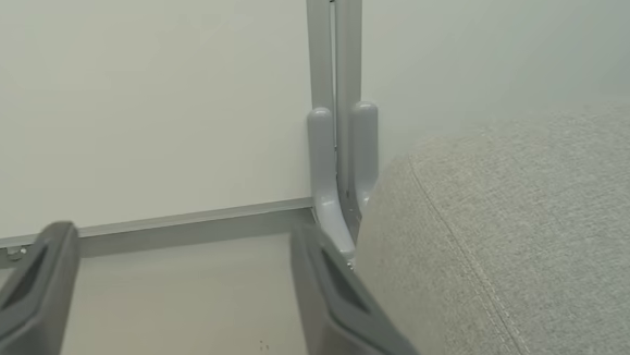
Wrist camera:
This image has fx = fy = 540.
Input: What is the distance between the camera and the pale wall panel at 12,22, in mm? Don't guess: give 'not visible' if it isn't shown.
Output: ~693 mm.
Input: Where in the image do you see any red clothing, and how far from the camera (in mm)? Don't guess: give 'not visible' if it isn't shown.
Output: not visible
